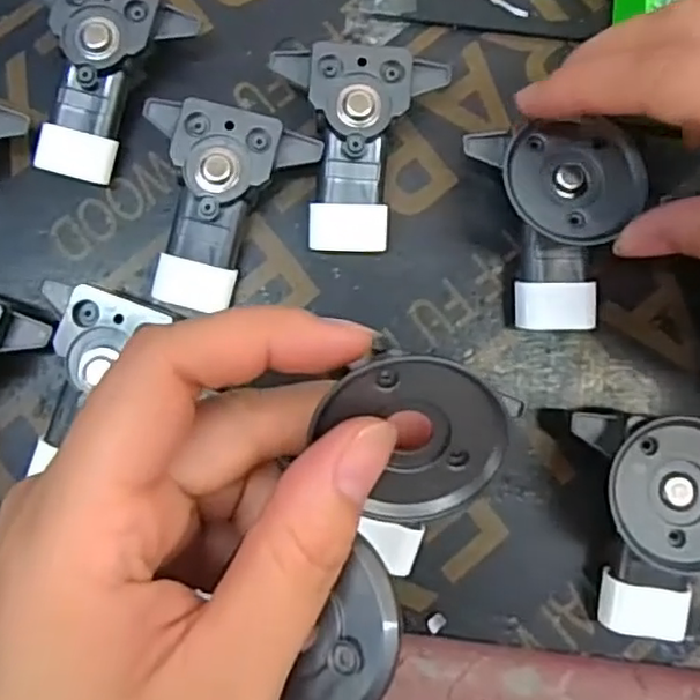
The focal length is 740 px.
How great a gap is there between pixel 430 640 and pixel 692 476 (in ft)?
0.306

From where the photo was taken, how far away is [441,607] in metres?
0.250

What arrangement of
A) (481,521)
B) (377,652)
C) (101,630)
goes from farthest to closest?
(481,521), (377,652), (101,630)

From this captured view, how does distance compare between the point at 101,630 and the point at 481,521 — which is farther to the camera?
the point at 481,521

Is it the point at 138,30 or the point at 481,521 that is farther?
the point at 481,521

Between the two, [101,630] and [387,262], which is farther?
[387,262]

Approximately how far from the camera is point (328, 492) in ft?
0.498

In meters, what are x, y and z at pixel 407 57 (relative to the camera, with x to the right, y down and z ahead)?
(0.018, -0.094, 0.226)

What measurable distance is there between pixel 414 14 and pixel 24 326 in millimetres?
169

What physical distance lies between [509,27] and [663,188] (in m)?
0.080

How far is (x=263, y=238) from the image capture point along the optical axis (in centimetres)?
24.9

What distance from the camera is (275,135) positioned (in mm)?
225

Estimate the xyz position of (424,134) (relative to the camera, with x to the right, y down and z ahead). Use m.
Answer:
(0.026, -0.076, 0.252)

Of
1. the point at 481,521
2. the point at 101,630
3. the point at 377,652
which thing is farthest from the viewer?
the point at 481,521

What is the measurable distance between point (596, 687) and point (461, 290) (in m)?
0.125

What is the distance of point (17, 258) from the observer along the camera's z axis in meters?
0.241

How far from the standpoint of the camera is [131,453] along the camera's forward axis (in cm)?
14.0

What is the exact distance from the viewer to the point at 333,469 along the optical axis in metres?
0.152

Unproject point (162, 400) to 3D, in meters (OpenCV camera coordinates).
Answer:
(-0.036, 0.009, 0.141)

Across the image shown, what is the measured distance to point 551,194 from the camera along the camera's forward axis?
8.81 inches

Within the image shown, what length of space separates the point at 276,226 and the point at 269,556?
0.420ft

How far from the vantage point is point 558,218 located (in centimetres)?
22.2

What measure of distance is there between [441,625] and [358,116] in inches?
6.40
